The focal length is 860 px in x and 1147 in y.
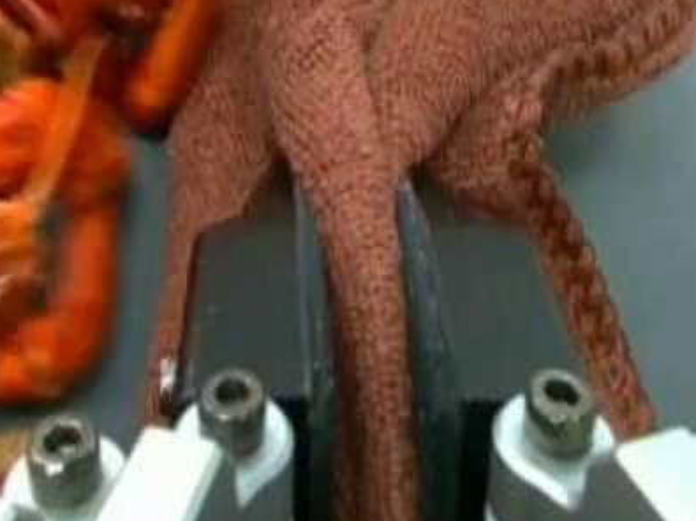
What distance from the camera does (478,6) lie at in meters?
0.146

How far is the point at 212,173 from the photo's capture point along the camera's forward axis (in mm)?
145

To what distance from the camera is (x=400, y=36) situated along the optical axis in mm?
144

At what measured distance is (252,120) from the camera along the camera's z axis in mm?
146

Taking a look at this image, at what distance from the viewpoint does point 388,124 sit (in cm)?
13.8

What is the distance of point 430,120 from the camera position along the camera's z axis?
13.9 cm

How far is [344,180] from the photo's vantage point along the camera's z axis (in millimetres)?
129

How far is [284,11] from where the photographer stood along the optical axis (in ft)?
0.474

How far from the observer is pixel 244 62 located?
149mm
